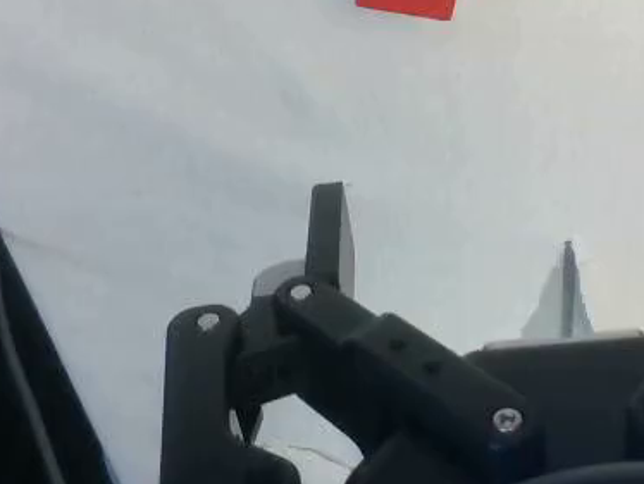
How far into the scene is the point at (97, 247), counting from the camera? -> 0.730 m
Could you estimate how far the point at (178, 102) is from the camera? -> 0.644 m
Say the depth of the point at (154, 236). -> 0.720 m
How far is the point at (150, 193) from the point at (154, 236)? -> 0.038 m
